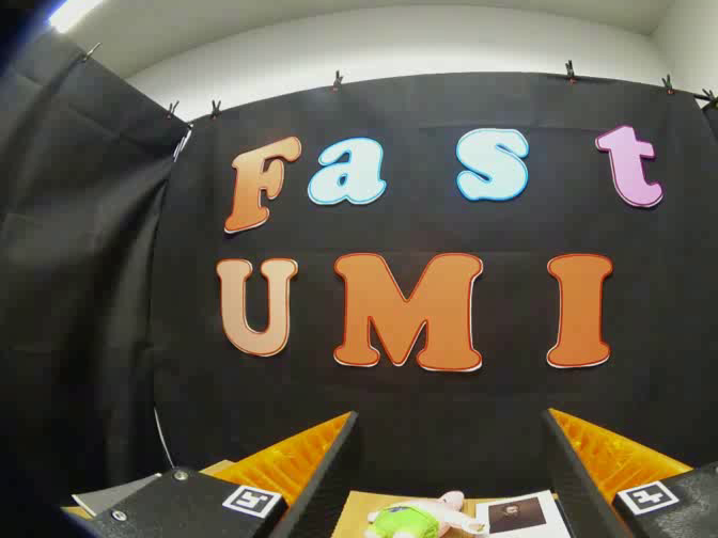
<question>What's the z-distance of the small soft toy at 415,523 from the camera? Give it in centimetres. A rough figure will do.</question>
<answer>approx. 43 centimetres</answer>
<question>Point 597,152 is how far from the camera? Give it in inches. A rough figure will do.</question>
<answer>approx. 30 inches</answer>
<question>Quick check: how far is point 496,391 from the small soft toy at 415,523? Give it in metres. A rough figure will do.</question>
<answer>approx. 0.40 metres</answer>
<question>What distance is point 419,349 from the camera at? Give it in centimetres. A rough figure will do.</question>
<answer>approx. 79 centimetres</answer>
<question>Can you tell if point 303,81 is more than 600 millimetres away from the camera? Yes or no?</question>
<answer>yes</answer>
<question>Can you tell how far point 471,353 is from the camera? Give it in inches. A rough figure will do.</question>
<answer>approx. 29 inches</answer>
